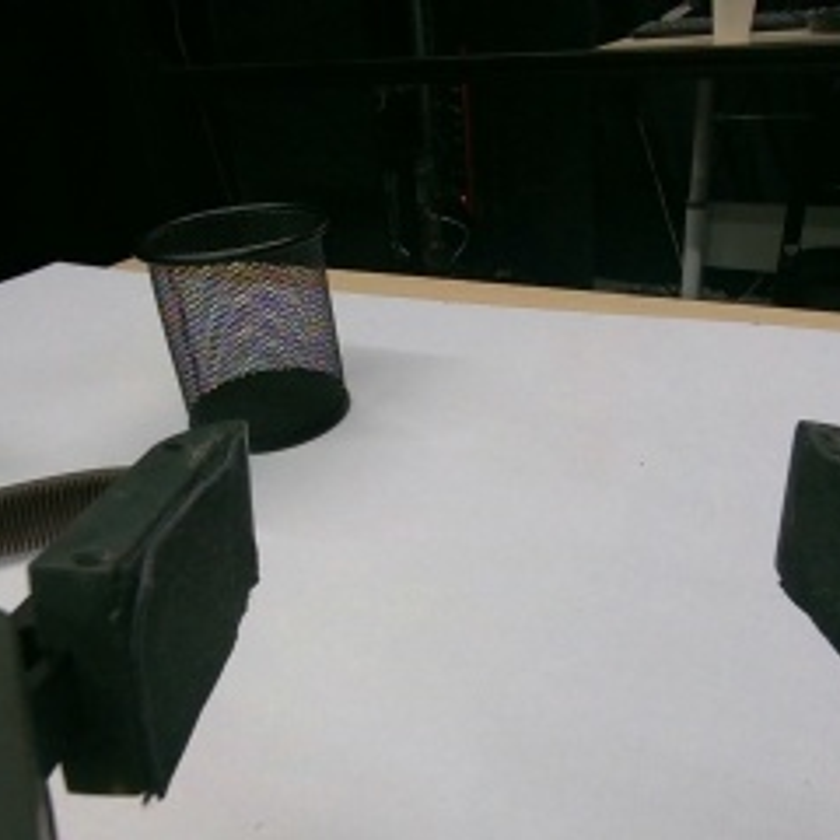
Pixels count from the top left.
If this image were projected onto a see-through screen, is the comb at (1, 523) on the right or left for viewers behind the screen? Right
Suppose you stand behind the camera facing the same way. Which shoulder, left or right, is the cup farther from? Right
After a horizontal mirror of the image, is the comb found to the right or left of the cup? Right
